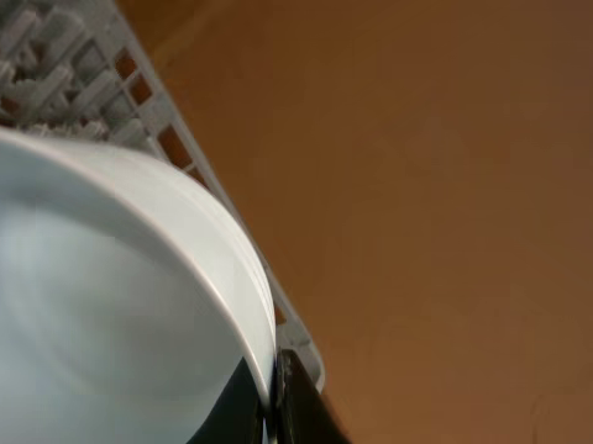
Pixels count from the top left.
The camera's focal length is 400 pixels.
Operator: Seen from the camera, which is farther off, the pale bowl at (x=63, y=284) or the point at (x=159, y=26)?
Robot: point at (x=159, y=26)
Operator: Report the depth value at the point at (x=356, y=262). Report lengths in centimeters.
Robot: 52.0
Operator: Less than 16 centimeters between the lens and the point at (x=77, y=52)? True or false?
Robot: false
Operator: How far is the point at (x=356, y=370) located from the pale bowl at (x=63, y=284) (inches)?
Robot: 19.1
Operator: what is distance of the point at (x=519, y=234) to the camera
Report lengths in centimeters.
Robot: 46.3
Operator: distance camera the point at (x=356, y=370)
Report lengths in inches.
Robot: 21.7
